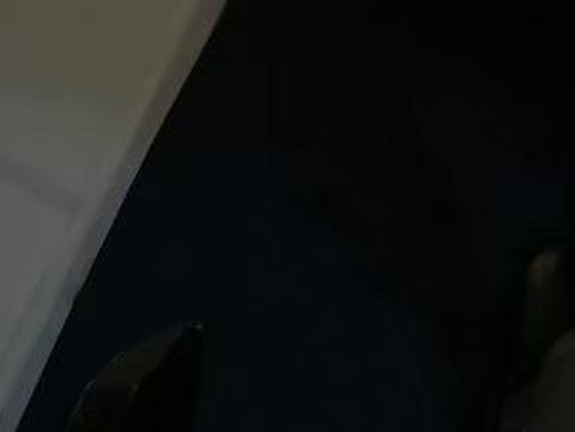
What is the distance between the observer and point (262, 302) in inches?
24.51

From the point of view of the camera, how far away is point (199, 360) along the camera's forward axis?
103 millimetres

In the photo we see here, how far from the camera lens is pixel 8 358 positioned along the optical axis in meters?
0.661

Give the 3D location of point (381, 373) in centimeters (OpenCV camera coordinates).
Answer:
(7.6, 12.8, 61.4)

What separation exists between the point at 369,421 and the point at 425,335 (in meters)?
0.085

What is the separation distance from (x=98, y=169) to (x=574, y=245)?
38.4 cm

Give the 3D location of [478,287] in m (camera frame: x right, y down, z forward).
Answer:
(0.153, 0.057, 0.601)

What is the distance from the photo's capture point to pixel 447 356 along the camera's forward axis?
60.6 centimetres

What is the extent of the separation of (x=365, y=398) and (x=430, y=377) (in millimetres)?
56

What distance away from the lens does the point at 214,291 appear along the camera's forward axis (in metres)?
0.628

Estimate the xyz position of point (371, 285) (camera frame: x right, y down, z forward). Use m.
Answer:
(0.068, 0.056, 0.611)

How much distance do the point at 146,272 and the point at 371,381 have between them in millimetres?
203

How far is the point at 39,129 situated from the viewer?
2.115 feet

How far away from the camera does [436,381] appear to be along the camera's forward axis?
609 millimetres

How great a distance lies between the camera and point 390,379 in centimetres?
61.4

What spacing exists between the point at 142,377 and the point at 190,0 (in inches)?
22.21

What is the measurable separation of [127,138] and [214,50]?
3.89 inches

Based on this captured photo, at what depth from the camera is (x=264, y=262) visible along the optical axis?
24.41 inches
